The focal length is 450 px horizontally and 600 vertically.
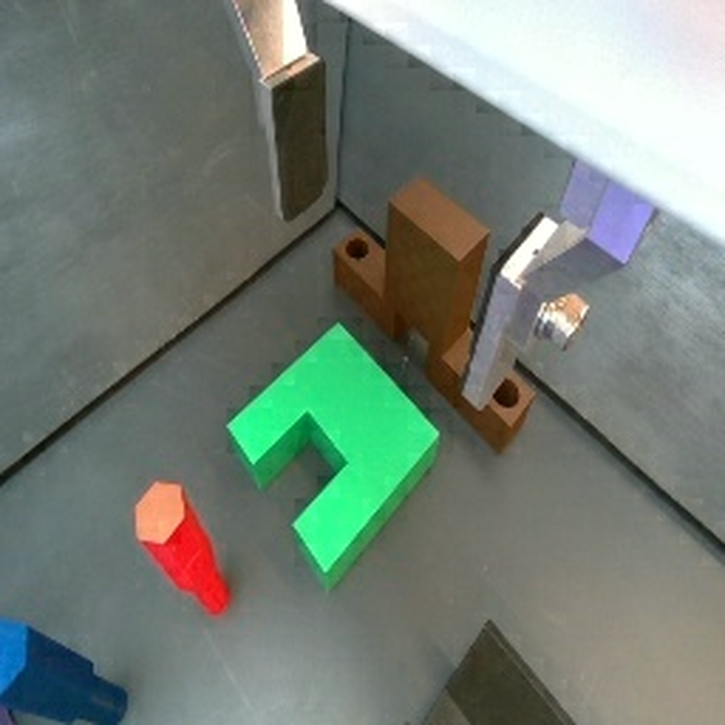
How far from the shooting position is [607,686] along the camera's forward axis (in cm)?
24.9

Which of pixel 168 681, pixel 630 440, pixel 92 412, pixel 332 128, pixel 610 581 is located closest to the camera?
pixel 168 681

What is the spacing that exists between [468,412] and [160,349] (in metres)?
0.246

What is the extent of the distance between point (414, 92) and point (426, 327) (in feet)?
0.600

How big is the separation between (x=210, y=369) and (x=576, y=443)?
0.915ft

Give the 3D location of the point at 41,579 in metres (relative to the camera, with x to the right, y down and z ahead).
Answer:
(-0.196, 0.100, 0.275)

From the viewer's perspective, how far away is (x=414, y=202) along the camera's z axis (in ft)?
0.937

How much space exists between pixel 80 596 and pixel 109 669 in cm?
4.1

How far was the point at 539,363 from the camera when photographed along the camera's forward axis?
343 mm

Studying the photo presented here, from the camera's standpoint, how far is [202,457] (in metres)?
0.314

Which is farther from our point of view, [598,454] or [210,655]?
[598,454]

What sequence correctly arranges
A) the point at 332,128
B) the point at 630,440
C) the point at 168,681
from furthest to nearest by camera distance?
the point at 332,128, the point at 630,440, the point at 168,681

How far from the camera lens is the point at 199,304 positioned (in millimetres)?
365

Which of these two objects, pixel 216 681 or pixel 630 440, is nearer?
pixel 216 681

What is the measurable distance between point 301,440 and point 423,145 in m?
0.226

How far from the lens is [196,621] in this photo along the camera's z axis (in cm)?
26.4

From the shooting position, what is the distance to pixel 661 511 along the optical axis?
29.7 centimetres

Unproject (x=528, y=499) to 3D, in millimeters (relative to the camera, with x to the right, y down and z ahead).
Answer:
(119, 69, 301)

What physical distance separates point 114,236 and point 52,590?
18.6 centimetres

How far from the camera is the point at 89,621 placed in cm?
26.4

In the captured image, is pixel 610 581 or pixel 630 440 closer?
pixel 610 581

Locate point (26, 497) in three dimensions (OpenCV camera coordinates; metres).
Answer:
(-0.224, 0.067, 0.301)

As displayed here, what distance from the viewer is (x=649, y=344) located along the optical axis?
302 mm
